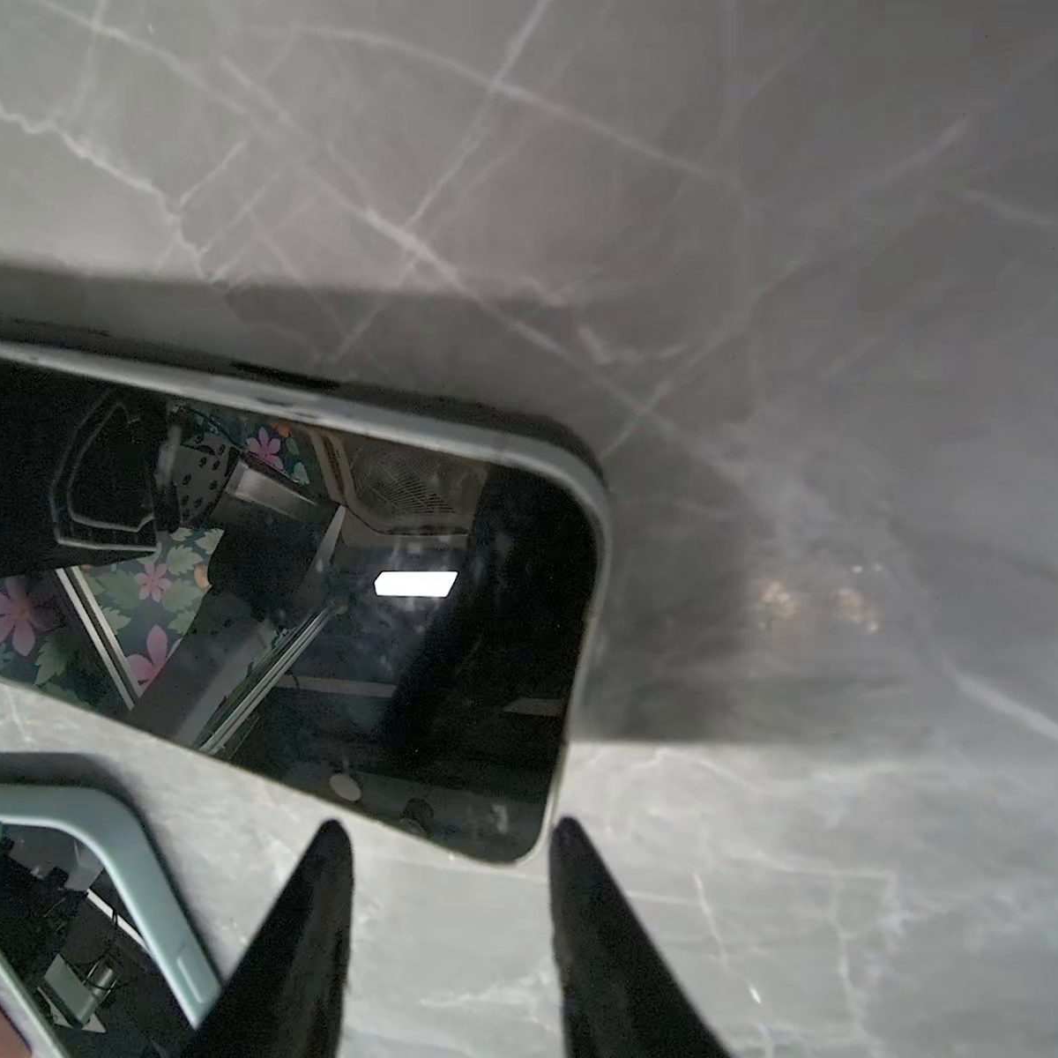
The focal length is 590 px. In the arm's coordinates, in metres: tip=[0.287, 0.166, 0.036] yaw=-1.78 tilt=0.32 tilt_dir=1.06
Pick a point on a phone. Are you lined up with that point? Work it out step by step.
Phone: at (296, 570)
Spot straight below the gripper: (453, 797)
Error right in the picture ≈ -0.029 m
Error up in the picture ≈ 0.035 m
Picture right, in the arm's axes = (cos(yaw), sin(yaw)) = (cos(-1.78), sin(-1.78)) = (-0.208, -0.978)
Picture up, in the arm's axes = (-sin(yaw), cos(yaw)) = (0.978, -0.208)
Move = error right × picture right + error up × picture up = -0.029 × (-0.208, -0.978) + 0.035 × (0.978, -0.208) = (0.040, 0.021) m
Target = tip + move = (0.287, 0.166) + (0.040, 0.021) = (0.327, 0.187) m
Length of the move = √(0.040² + 0.021²) = 0.045 m
Lined up (within 0.02 m)? 0.045 ≥ 0.02, so no
